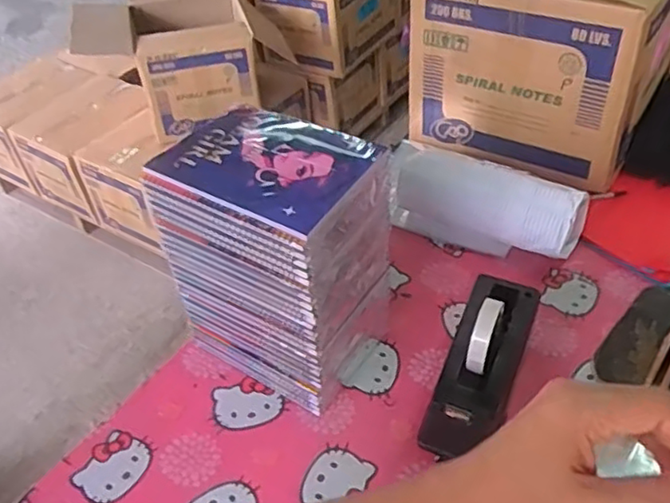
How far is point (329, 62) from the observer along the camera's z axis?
2.40m

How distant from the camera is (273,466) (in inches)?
27.40

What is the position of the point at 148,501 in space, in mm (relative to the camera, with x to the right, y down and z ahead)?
(-201, 269, 684)

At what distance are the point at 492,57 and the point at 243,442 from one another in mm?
666

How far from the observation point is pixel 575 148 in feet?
3.18

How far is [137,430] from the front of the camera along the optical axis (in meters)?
0.74

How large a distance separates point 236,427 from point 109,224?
1.70 meters

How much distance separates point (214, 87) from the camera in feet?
6.68

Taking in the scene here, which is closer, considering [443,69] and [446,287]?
[446,287]

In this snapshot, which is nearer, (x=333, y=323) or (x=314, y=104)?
(x=333, y=323)

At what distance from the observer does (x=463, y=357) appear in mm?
687

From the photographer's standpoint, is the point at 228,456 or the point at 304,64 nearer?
the point at 228,456

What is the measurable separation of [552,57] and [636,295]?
352 millimetres

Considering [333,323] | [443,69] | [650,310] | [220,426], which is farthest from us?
[443,69]

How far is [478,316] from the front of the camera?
68.1 cm

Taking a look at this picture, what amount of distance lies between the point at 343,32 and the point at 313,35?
4.45 inches

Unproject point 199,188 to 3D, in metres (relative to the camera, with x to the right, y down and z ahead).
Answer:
(-0.127, -0.059, 0.592)

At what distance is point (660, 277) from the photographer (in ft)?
2.83

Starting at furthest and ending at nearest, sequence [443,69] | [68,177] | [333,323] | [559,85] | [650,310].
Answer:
[68,177] → [443,69] → [559,85] → [650,310] → [333,323]

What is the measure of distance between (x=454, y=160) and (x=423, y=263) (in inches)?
6.16

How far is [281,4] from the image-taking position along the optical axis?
243.2 centimetres

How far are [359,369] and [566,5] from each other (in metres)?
0.56

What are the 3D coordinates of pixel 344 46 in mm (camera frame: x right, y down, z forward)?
(38, -770, 2379)
